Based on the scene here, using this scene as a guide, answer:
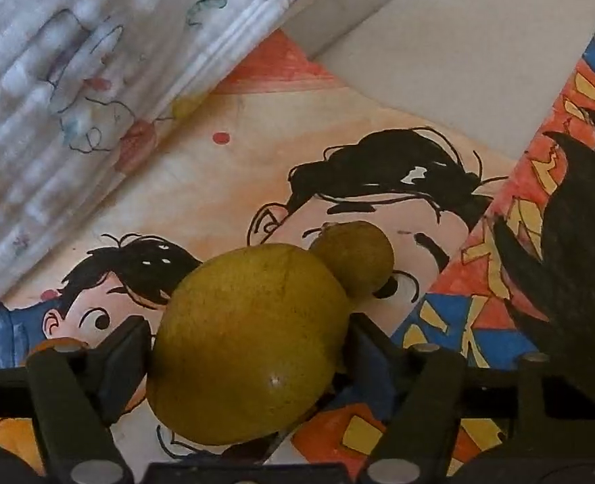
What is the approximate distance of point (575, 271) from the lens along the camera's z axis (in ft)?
0.52

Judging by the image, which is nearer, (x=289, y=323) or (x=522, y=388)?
(x=522, y=388)

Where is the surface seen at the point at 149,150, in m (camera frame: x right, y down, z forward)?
(-0.062, -0.038, 0.202)

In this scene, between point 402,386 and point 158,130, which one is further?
point 158,130

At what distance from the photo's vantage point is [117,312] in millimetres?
202

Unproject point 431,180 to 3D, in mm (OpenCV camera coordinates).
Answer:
(54, -24, 198)

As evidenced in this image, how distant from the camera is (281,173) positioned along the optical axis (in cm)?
21.9

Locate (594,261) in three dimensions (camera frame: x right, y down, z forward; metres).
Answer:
(0.106, 0.009, 0.158)

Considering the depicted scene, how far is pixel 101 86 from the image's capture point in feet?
0.53

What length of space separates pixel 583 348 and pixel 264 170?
14.9 centimetres

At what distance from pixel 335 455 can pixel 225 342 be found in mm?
57

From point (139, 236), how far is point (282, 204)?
64mm

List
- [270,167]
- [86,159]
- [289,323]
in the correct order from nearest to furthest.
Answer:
[289,323] < [86,159] < [270,167]

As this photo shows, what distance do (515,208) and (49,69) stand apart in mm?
172

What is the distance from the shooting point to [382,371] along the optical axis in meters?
0.10

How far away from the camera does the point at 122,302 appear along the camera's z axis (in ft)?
0.67

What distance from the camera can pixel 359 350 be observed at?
0.12 metres

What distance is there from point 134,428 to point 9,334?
8.1 centimetres

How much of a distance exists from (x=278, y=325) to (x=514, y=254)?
3.82 inches

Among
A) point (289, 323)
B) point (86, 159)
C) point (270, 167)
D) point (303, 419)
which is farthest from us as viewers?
point (270, 167)

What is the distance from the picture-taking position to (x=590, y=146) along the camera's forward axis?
18.2 cm

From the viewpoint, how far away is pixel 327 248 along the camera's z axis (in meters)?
0.17

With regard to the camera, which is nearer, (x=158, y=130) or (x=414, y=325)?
(x=414, y=325)
